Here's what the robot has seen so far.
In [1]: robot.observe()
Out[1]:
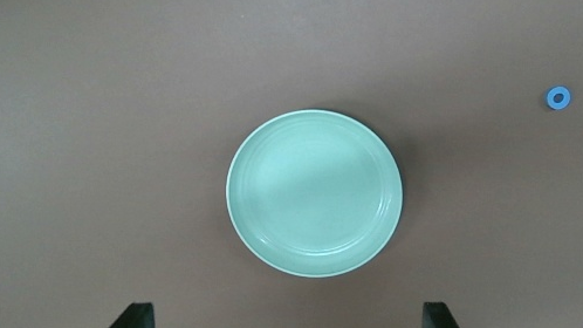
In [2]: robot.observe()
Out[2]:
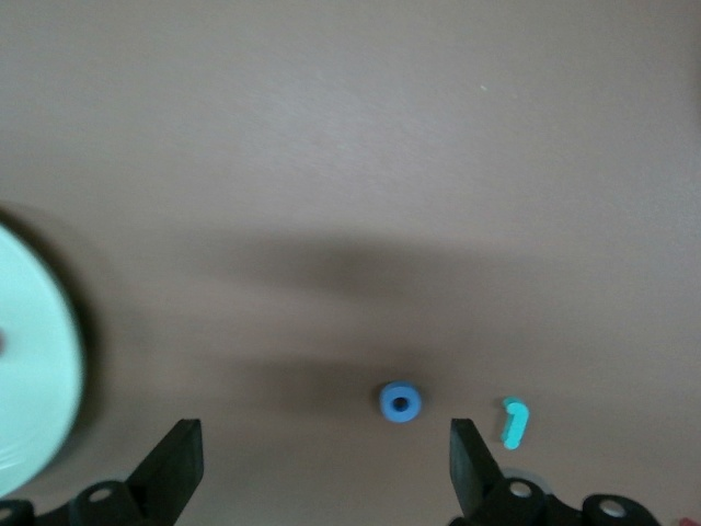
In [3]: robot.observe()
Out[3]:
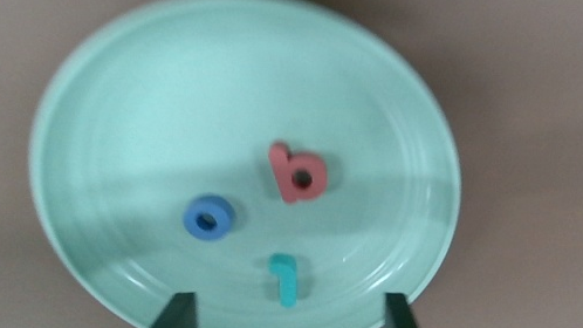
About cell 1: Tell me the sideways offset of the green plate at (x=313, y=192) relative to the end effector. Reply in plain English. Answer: To line the gripper up with the green plate at (x=313, y=192), it needs to move 0.3 centimetres to the right.
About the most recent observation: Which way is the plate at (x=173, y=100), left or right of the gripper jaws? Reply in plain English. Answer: Aligning the TCP with the plate at (x=173, y=100) requires a shift to the left.
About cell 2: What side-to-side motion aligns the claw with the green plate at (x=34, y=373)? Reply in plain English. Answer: Relative to the jaws, the side-to-side position of the green plate at (x=34, y=373) is 18.6 centimetres to the left.
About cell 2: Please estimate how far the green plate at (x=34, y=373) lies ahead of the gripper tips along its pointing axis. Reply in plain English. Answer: Along where the gripper points, the separation between its tips and the green plate at (x=34, y=373) is 9.3 centimetres.
